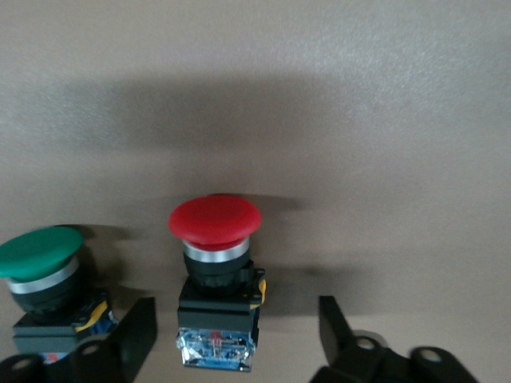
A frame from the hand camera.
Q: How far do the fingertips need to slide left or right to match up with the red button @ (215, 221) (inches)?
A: left 0.3 inches
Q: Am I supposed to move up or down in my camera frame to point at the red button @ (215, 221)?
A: up
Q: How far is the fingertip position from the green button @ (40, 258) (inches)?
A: 3.8 inches
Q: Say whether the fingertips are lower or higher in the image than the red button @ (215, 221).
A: lower
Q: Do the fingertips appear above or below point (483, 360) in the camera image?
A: above
